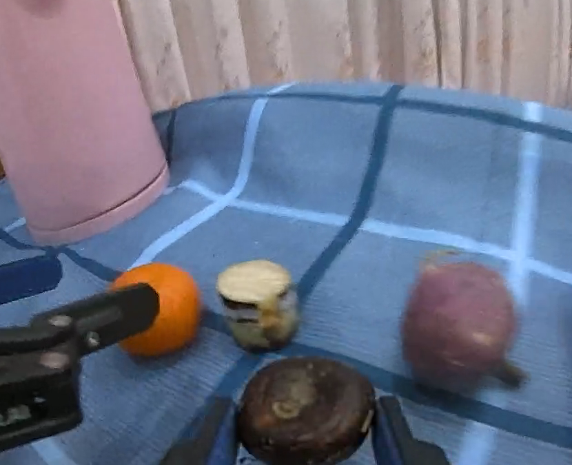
| camera-nearest of the point at x=80, y=345 and the point at x=30, y=127 | point at x=80, y=345 |
| depth at the point at x=342, y=45 (inches) | 43 |
| range to the point at x=394, y=415 (inches) | 4 |
| estimated depth of the point at x=273, y=430 (inches) | 4 |
| depth separation the point at x=46, y=371 to the point at x=431, y=72 (inches) | 45 |
